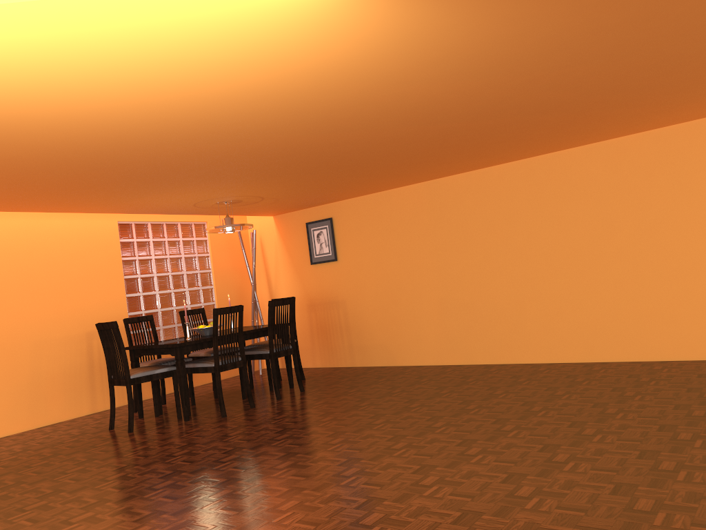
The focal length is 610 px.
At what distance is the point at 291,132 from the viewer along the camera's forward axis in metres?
3.33

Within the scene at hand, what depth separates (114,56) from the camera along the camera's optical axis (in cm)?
204

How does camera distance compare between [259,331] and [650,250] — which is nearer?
[650,250]

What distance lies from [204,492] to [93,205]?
287 centimetres

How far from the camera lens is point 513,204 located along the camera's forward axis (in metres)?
5.20

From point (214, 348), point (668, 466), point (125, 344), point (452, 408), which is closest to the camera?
point (668, 466)

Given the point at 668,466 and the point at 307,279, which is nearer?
the point at 668,466

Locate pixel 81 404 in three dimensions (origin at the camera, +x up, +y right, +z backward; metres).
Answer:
(-1.22, -2.37, -5.32)

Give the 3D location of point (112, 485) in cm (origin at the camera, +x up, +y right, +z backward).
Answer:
(-111, -121, -308)

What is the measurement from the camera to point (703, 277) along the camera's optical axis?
14.4 ft

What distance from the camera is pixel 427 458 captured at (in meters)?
2.88

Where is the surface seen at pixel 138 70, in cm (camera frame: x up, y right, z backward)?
(70, -77, -219)

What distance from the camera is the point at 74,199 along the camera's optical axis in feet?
14.6

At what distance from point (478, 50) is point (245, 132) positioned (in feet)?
4.37

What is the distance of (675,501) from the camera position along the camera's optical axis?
207 cm

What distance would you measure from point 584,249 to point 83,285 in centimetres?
430

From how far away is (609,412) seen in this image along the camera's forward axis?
3306 mm

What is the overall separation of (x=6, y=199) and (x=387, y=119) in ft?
8.83

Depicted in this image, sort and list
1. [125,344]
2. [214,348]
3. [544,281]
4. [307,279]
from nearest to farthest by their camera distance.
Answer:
1. [214,348]
2. [544,281]
3. [125,344]
4. [307,279]

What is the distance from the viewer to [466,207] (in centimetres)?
546

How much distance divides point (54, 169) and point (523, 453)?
9.62ft

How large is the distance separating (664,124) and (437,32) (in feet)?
9.62

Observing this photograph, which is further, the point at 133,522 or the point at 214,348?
the point at 214,348
